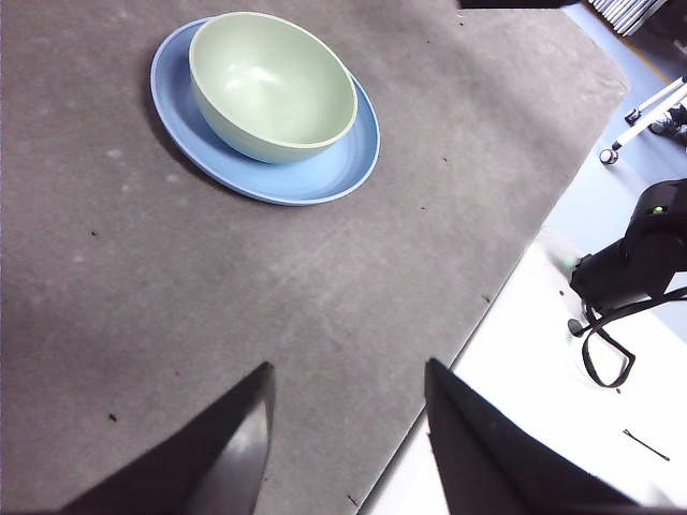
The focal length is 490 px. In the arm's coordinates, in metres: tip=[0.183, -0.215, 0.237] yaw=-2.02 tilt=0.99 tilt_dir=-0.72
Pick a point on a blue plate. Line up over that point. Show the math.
Blue plate: at (327, 176)
Going straight down, the gripper lands at: (220, 495)
Error right in the picture: about 0.056 m
Error up in the picture: about 0.261 m
Picture right, in the arm's axes = (cos(yaw), sin(yaw)) = (cos(-2.02), sin(-2.02)) = (-0.434, -0.901)
Picture up, in the arm's axes = (-sin(yaw), cos(yaw)) = (0.901, -0.434)
Move = error right * picture right + error up * picture up = 0.056 * (-0.434, -0.901) + 0.261 * (0.901, -0.434) = (0.211, -0.164) m
Target = tip + move = (0.183, -0.215) + (0.211, -0.164) = (0.394, -0.379) m
Distance to move = sqrt(0.211^2 + (-0.164)^2) = 0.267 m
Lined up before the move (within 0.02 m)? 0.267 >= 0.02, so no
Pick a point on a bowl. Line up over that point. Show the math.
Bowl: at (275, 93)
Going straight down, the gripper lands at: (220, 495)
Error right in the picture: about 0.000 m
Error up in the picture: about 0.340 m
Picture right, in the arm's axes = (cos(yaw), sin(yaw)) = (cos(-2.02), sin(-2.02)) = (-0.434, -0.901)
Picture up, in the arm's axes = (-sin(yaw), cos(yaw)) = (0.901, -0.434)
Move = error right * picture right + error up * picture up = 0.000 * (-0.434, -0.901) + 0.340 * (0.901, -0.434) = (0.306, -0.148) m
Target = tip + move = (0.183, -0.215) + (0.306, -0.148) = (0.489, -0.363) m
Distance to move = sqrt(0.306^2 + (-0.148)^2) = 0.340 m
Lined up before the move (within 0.02 m)? 0.340 >= 0.02, so no
